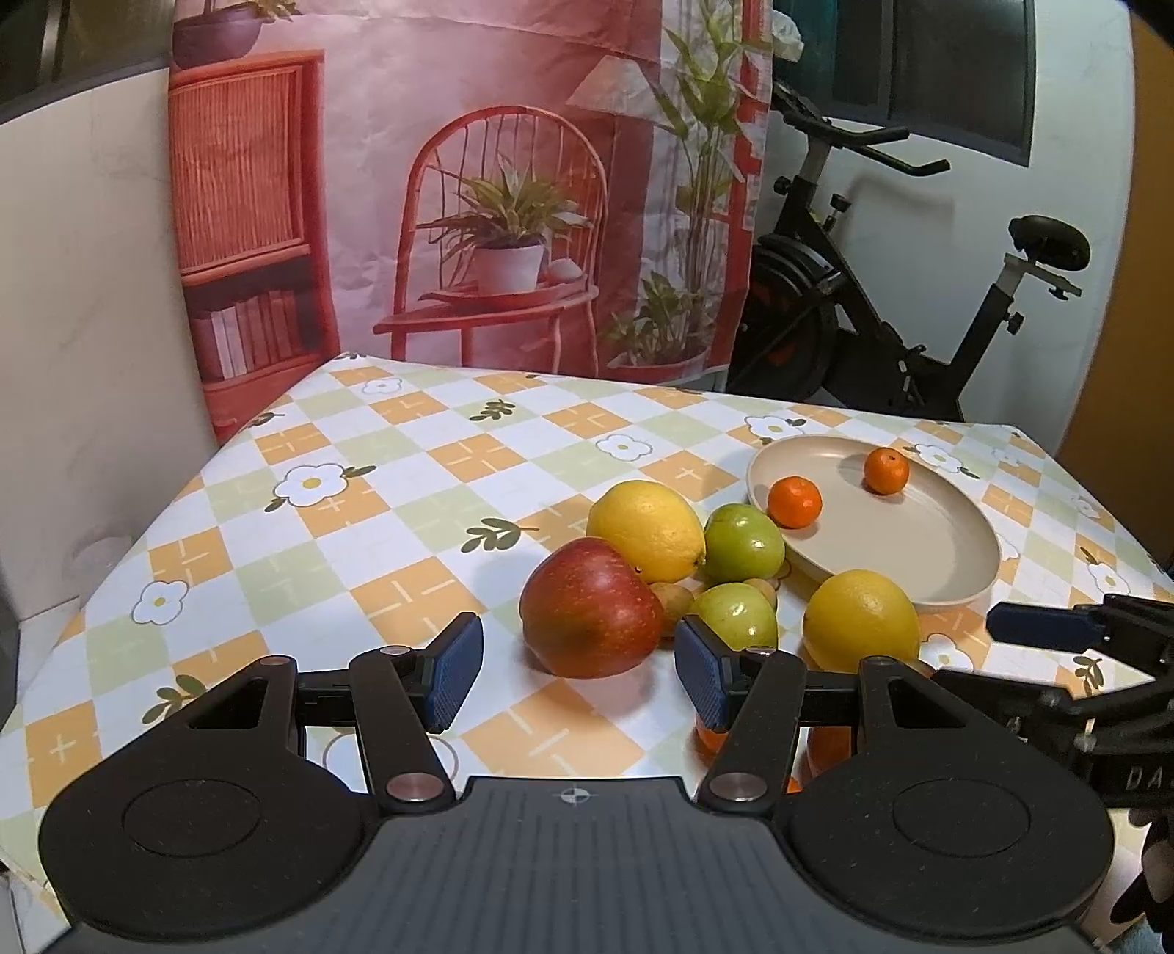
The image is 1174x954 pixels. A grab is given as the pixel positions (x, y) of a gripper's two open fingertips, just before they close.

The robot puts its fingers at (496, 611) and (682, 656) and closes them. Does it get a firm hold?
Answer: Yes

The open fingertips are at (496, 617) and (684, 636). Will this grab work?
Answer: Yes

